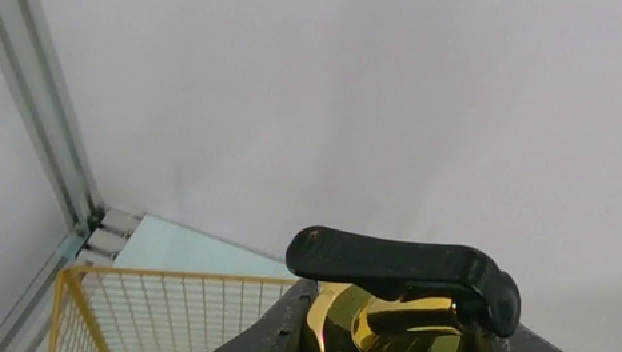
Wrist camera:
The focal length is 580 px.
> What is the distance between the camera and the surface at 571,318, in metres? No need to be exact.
Roughly 0.57 metres
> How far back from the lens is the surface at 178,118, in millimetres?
Roughly 545 millimetres
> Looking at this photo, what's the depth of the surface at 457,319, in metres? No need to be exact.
Roughly 0.10 metres
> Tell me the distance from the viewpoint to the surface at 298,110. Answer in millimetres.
Roughly 484 millimetres
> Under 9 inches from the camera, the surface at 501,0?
No
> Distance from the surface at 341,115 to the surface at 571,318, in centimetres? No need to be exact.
Roughly 34 centimetres
